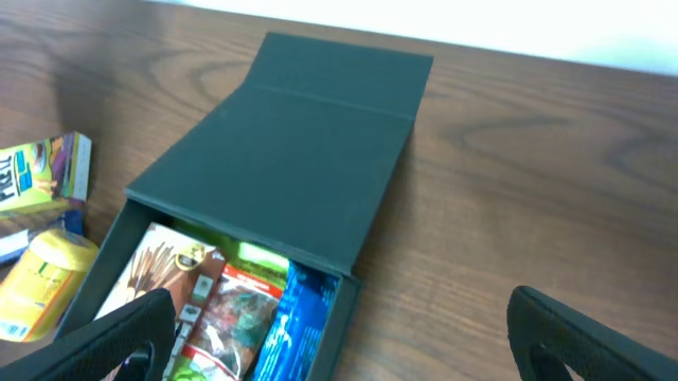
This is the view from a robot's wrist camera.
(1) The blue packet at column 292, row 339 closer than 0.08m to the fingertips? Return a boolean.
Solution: false
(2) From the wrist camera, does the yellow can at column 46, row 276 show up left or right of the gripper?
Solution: left
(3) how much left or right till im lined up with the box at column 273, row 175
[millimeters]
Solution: left 54mm
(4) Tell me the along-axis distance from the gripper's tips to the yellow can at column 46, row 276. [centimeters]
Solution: 17.2cm
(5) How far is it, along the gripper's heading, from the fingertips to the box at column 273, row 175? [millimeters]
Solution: 198mm
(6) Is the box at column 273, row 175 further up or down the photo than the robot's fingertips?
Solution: up
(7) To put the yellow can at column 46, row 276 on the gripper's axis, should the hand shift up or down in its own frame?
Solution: down
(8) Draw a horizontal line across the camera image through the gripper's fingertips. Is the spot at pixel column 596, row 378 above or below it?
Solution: below
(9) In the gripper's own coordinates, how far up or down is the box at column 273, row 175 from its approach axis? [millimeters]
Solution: down 39mm
